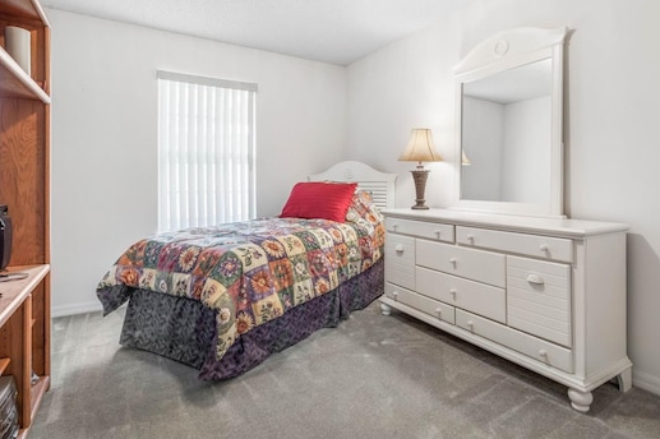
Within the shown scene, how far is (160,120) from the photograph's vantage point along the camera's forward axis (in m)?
3.43

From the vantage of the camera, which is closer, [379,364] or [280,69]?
[379,364]

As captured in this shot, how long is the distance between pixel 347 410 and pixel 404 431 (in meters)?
0.28

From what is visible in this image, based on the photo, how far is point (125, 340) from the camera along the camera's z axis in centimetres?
251

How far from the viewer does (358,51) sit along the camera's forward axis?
151 inches

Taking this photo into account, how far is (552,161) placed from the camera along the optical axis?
216 centimetres

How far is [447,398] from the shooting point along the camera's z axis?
1.80 m

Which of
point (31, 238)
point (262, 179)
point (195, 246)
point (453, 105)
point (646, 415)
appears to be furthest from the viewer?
point (262, 179)

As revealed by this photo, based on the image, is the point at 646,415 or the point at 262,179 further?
the point at 262,179

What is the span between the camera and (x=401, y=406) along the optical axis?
1761mm

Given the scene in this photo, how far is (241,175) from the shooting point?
385cm

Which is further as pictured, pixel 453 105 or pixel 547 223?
pixel 453 105

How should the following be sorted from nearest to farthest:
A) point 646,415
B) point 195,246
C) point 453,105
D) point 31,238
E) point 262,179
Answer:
point 646,415, point 31,238, point 195,246, point 453,105, point 262,179

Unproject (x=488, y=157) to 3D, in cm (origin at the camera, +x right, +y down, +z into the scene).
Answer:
(114, -45, 261)

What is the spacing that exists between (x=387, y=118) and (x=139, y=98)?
2259 millimetres

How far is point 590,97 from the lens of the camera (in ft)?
6.53

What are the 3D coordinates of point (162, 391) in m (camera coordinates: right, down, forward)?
(-0.82, 0.85, 1.98)

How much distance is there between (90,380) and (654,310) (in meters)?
2.89

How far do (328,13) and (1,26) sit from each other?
2.03 meters

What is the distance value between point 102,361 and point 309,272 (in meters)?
1.28

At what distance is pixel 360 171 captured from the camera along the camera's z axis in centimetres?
384

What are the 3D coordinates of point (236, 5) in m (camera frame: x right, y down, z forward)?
(-0.71, -1.65, 2.85)

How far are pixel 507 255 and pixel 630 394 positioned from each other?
0.87 m
